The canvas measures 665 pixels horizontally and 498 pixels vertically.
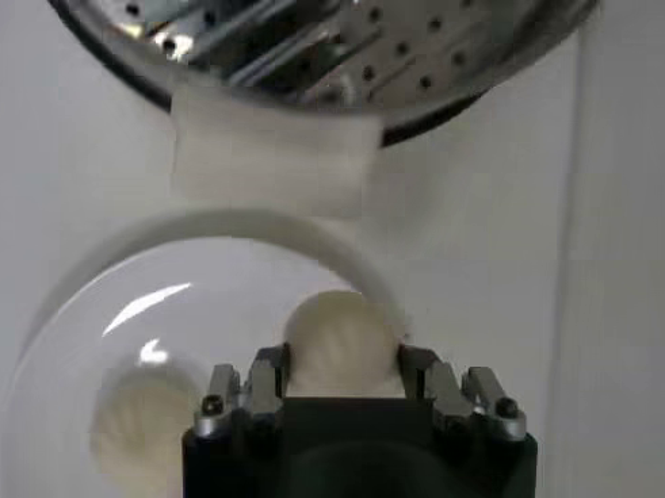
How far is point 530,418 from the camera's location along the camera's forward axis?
450 mm

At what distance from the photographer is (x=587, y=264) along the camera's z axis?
0.403 metres

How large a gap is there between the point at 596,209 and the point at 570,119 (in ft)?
0.358

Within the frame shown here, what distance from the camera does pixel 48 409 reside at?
1.148 ft

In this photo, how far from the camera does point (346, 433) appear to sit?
14.5 cm

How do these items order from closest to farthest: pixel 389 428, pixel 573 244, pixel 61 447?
1. pixel 389 428
2. pixel 61 447
3. pixel 573 244

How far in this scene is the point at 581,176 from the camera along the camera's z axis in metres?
0.422

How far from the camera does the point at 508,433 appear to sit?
0.472 ft

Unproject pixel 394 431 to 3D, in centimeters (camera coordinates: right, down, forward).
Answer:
(2.0, 6.0, 14.5)

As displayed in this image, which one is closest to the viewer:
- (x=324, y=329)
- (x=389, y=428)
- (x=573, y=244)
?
(x=389, y=428)

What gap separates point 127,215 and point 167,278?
0.062m

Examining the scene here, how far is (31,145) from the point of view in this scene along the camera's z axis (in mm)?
353

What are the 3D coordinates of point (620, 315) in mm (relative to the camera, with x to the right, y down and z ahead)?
(235, 55, 363)

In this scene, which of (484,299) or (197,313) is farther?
(484,299)

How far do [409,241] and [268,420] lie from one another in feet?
0.991

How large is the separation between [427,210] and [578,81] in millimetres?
204

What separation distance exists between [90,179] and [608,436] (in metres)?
0.475

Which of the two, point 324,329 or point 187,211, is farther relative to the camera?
point 187,211

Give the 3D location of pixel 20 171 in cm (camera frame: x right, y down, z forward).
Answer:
(-25.2, -6.3, 35.1)

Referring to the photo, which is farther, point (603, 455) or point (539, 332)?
point (539, 332)

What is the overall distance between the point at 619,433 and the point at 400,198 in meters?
0.263

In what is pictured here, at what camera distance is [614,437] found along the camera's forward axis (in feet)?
1.173

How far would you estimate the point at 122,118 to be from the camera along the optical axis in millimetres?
366
